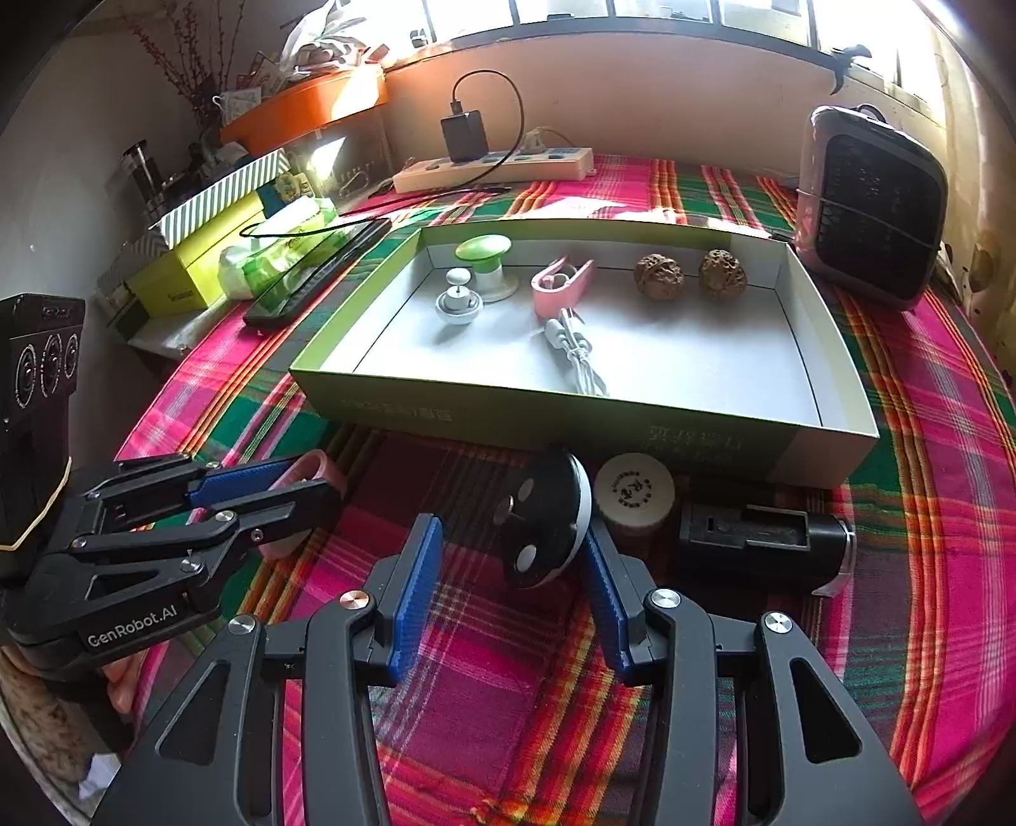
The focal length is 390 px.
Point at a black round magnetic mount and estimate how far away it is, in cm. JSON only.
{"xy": [545, 511], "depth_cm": 11.0}
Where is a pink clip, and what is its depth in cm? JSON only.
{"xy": [559, 285], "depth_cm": 20.8}
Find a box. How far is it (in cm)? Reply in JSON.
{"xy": [749, 388], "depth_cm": 15.2}
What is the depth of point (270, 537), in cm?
11.8
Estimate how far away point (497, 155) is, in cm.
40.6
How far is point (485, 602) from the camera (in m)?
0.121
